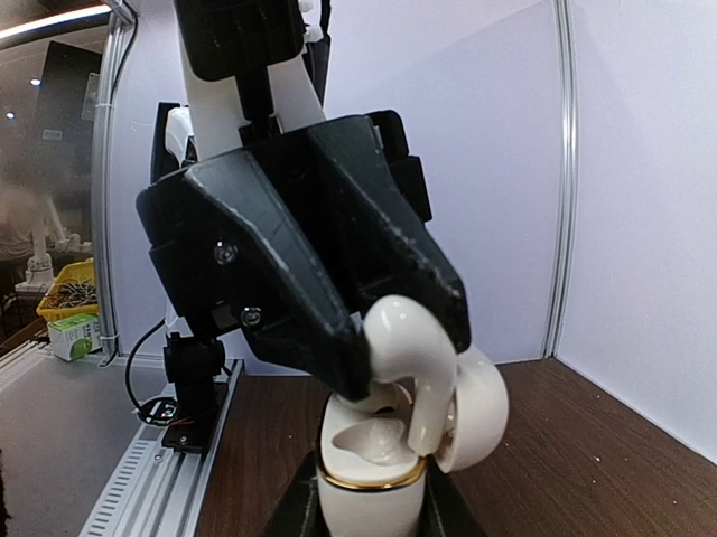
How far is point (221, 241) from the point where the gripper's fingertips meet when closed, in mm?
73

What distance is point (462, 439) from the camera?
66 millimetres

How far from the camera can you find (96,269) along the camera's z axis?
64.3 cm

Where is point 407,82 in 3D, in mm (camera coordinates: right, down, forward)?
(87, -371, 704)

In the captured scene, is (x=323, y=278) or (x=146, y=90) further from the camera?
(x=146, y=90)

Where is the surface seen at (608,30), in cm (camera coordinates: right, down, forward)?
(53.1, -51.0, 59.3)

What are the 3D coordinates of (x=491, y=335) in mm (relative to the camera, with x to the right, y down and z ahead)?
(294, 160, 835)

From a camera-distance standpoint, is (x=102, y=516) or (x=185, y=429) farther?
(x=185, y=429)

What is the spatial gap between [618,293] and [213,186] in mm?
795

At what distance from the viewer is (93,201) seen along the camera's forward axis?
0.619m

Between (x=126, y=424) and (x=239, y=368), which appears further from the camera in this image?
(x=239, y=368)

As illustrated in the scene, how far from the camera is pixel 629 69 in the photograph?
56.6 cm

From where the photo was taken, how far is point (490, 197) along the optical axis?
30.53 inches

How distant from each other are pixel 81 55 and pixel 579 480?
1241 millimetres

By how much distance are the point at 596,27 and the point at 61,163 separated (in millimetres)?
1244

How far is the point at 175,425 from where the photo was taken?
472 mm

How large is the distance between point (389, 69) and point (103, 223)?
0.653 metres

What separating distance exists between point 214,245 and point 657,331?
2.407 feet

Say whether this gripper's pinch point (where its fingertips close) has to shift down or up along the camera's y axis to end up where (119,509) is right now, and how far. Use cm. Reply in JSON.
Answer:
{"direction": "down", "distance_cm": 21.8}

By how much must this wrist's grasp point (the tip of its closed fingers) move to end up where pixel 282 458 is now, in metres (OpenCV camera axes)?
(-0.109, 0.201, 0.361)

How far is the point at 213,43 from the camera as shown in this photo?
0.090 metres

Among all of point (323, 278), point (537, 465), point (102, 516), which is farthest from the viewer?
point (537, 465)

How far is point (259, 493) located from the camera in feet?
1.245

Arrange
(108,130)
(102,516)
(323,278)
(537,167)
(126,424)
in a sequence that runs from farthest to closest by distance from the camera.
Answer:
(537,167)
(108,130)
(126,424)
(102,516)
(323,278)

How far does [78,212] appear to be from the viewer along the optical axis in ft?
3.245

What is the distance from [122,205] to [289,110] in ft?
2.298

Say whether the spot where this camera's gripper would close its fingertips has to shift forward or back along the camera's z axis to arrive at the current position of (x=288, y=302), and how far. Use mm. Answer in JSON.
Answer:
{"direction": "back", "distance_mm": 25}
